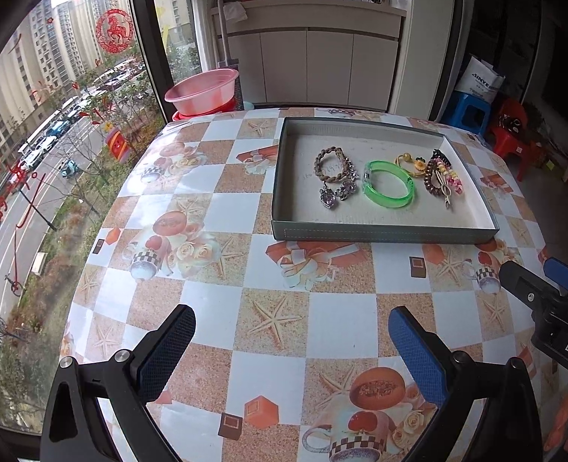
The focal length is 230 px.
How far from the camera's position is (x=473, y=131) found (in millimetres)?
1176

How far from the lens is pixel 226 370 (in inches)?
6.93

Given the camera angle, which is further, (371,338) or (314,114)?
(314,114)

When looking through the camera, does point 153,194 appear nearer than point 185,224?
No

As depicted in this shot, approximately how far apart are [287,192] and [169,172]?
205 millimetres

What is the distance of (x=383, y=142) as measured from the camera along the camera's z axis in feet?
1.128

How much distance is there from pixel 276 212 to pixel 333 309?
115 millimetres

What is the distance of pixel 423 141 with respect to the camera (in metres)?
0.335

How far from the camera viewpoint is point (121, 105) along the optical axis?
751 millimetres

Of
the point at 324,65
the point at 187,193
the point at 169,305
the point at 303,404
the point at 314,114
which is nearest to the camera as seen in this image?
the point at 303,404

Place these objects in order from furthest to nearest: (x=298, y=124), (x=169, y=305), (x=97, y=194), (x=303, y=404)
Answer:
(x=97, y=194), (x=298, y=124), (x=169, y=305), (x=303, y=404)

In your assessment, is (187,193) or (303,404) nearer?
(303,404)

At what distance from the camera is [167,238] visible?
0.262 meters

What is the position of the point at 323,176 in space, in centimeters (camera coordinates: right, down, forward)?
(5.0, -7.1, 29.0)

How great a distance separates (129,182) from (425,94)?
5.271ft

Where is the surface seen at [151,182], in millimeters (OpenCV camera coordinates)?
(-215, -80, 328)

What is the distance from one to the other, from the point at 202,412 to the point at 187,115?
3.845 feet

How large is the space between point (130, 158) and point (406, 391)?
1214 millimetres

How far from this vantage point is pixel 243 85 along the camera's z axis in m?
1.384

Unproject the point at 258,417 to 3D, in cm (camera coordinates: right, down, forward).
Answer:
(-2.4, 15.8, 15.0)

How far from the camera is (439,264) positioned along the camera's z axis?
22.0 cm

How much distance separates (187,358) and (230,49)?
1.641 m

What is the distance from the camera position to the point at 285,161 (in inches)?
12.54
